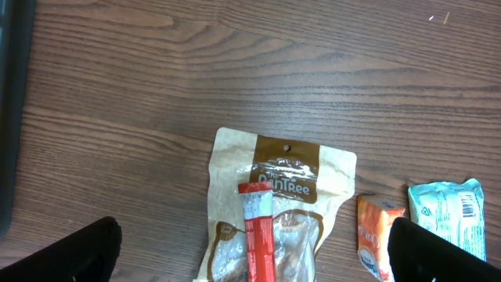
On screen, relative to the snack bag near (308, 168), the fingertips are lower.
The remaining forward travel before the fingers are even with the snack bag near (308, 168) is 0.155 m.
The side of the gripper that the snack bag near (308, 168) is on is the right.
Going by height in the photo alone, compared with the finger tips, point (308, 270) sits lower.
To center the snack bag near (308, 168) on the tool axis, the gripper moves 0.060 m right and 0.070 m down.
